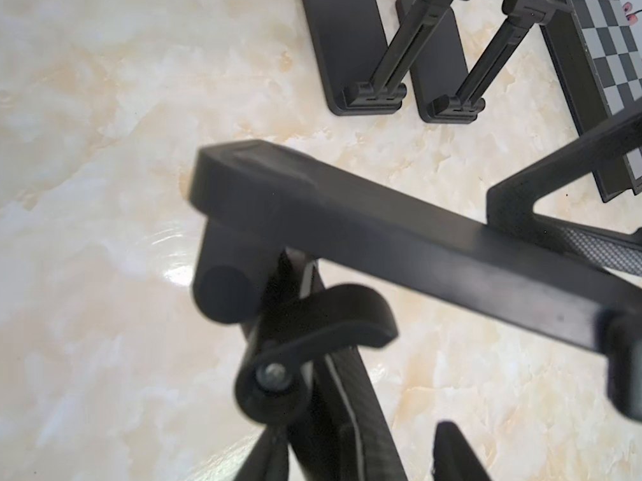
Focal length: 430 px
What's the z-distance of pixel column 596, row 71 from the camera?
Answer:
Its depth is about 464 millimeters.
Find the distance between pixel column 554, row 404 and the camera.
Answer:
Maybe 389 millimeters.
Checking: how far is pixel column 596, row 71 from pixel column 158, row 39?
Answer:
Just about 474 millimeters.
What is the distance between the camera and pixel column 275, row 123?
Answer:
Estimated at 298 millimeters.
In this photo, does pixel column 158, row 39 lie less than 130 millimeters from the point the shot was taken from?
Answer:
no
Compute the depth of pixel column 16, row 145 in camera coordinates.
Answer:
Estimated at 228 millimeters.
